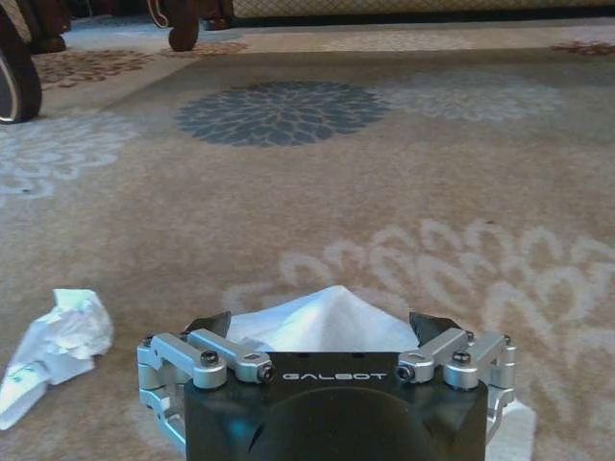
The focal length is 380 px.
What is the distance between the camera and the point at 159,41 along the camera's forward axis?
139.6 cm

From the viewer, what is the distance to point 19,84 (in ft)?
2.086

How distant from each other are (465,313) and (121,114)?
2.200 ft

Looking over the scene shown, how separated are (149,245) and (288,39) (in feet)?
3.833

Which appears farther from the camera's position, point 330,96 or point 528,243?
point 330,96

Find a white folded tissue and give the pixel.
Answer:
[327,309]

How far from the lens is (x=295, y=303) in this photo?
24.8cm

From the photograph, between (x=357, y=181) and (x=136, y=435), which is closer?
(x=136, y=435)

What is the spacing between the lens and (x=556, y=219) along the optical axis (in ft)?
1.146

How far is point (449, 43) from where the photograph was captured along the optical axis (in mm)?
1111

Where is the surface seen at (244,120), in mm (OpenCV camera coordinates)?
(-97, -185, 621)

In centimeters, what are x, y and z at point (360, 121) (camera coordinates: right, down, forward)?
(9.0, -17.3, 58.9)

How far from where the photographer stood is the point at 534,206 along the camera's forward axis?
1.209 ft

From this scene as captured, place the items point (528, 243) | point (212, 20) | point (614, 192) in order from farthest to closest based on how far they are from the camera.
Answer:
point (212, 20) → point (614, 192) → point (528, 243)

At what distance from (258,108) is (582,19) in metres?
1.407

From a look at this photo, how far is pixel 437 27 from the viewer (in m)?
1.391

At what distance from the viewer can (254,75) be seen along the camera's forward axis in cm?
87.8

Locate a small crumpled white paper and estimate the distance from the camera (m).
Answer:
(58,337), 0.218 m

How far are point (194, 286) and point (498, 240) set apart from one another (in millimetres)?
260
